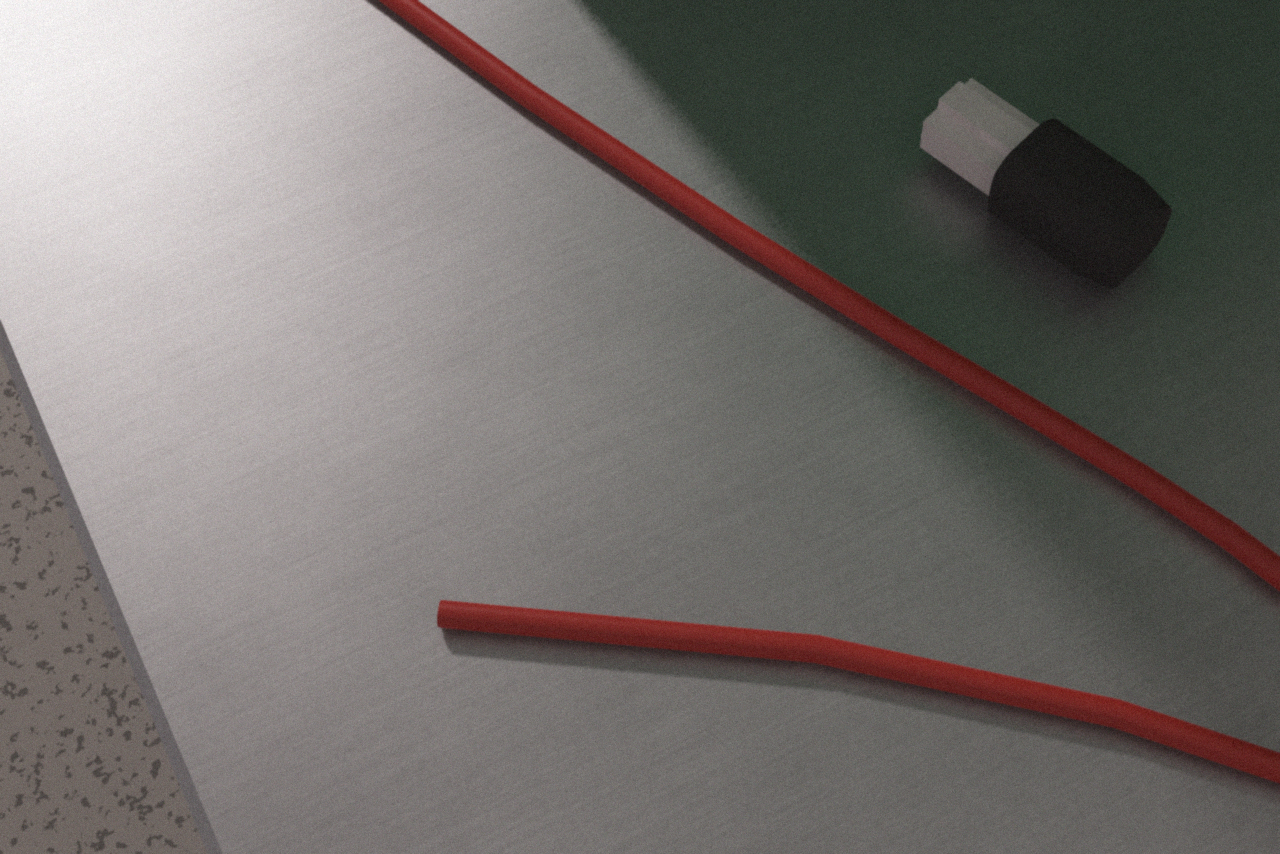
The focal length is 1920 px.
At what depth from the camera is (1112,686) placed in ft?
0.86

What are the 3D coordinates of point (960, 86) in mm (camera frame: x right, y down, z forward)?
(50, -53, 299)

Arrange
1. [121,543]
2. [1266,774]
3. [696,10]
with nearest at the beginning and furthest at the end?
1. [1266,774]
2. [121,543]
3. [696,10]

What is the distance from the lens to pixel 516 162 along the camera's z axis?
31.0cm

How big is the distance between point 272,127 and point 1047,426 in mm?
134

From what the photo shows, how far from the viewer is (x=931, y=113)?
0.30 meters

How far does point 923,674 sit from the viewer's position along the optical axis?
0.26m

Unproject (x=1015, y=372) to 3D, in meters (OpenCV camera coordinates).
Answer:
(0.056, -0.008, 0.288)

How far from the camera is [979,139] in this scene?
0.972 ft

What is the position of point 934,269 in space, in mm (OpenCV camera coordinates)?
(46, -24, 297)

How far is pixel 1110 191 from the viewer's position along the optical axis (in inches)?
11.27

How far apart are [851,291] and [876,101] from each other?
4.0 cm

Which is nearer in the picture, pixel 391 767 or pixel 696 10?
pixel 391 767

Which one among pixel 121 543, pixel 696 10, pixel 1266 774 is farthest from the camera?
pixel 696 10

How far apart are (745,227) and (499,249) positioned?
3.9cm

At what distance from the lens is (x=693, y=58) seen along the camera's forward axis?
1.048 ft

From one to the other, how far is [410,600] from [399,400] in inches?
1.30

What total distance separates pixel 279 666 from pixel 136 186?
0.291ft

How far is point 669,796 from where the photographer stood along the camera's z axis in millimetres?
258

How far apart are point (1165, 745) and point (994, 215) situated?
0.285 feet

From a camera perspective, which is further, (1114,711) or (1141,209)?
(1141,209)

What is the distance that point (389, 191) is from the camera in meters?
0.31

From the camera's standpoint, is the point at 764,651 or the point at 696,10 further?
the point at 696,10
